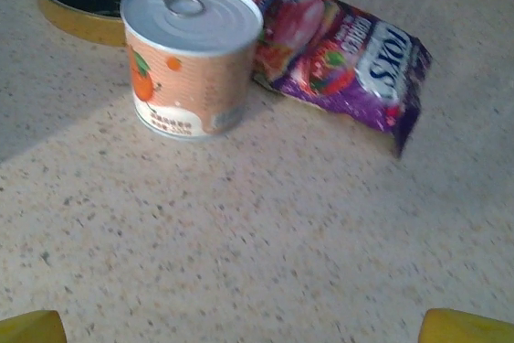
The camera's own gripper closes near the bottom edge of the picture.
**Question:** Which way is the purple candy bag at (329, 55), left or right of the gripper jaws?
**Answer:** right

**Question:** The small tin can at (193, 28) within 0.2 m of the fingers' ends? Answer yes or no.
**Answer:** Yes.

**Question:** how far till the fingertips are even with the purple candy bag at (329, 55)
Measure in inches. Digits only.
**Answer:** 7

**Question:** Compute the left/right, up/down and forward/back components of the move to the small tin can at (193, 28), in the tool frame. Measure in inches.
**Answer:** 1 to the left, 3 up, 5 forward

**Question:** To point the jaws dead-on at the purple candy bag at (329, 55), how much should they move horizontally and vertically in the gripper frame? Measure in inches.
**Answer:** 2 to the right, 2 up

